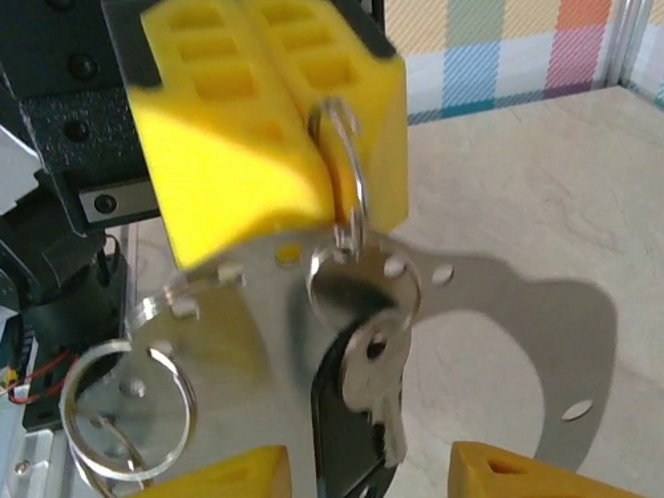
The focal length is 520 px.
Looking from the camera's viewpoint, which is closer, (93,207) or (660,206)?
(93,207)

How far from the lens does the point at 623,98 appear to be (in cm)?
74.4

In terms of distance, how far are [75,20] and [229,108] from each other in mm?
64

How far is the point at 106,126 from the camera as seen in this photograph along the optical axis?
0.136 metres

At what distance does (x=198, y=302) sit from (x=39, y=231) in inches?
13.31

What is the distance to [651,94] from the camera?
2.528 ft

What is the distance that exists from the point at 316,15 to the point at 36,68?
66 mm

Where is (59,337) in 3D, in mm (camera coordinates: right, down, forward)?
(-222, 73, 433)

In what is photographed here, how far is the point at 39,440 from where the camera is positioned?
1.303 feet

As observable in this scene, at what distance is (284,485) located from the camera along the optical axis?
0.088 meters

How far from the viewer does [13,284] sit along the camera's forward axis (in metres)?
0.371

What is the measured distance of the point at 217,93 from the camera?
0.298 feet

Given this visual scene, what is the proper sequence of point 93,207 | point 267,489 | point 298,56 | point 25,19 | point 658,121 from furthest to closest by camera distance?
point 658,121 > point 93,207 > point 25,19 > point 298,56 > point 267,489

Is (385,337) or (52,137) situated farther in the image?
(52,137)

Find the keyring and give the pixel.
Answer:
(360, 189)

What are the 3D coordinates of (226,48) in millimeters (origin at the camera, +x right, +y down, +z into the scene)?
(-19, -36, 98)

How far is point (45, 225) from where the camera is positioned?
0.376 m

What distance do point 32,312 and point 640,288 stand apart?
0.519 meters
